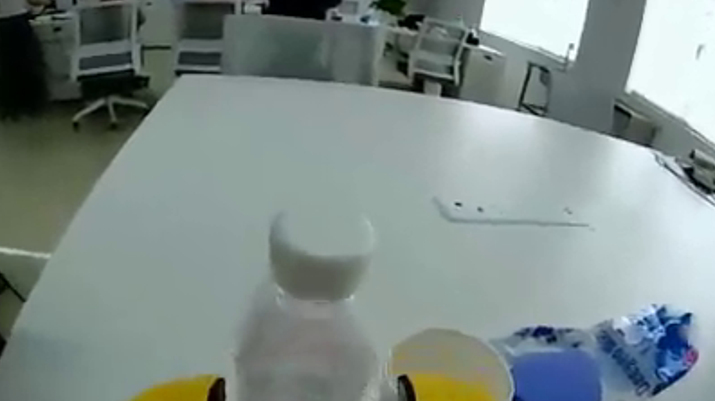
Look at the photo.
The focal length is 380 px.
Sliding a ruler held flat across the picture from its bottom edge upward, which of the pale round lid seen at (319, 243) or the bottle seen at (307, 360) does the ruler reach first?
Answer: the bottle
Turn the image upside down: which of the pale round lid or the bottle seen at (307, 360) would now appear higher?
Answer: the bottle
